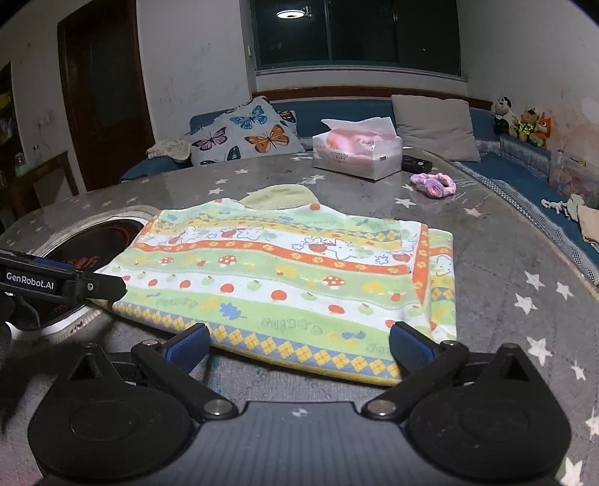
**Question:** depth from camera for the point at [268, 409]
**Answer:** I'd say 2.2 inches.

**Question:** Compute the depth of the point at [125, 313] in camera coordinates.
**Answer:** About 6.8 inches.

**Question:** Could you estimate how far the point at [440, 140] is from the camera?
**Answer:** About 59.9 inches.

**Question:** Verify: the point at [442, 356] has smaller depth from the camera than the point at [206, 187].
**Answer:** Yes.

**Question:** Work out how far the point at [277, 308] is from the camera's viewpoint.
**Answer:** It's roughly 6.3 inches from the lens.

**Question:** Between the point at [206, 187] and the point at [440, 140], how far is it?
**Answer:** roughly 65.7 inches

